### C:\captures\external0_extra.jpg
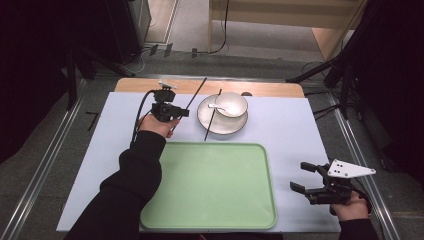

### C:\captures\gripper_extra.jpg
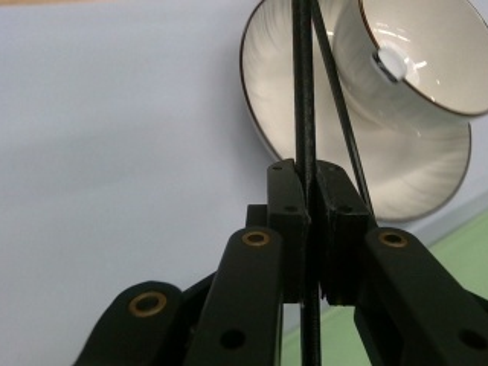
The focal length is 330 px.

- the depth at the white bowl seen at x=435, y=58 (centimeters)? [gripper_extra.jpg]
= 23.4
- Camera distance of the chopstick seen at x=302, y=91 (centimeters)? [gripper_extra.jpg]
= 9.7
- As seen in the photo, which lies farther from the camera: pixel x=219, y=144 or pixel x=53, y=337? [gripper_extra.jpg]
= pixel x=219, y=144
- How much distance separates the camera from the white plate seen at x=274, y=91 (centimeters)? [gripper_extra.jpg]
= 22.7
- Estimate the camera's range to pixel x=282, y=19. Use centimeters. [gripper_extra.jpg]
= 23.3
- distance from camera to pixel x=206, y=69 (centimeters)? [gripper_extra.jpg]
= 22.4
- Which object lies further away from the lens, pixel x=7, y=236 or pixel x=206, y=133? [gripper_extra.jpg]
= pixel x=206, y=133
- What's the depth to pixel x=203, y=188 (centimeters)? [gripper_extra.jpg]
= 19.6
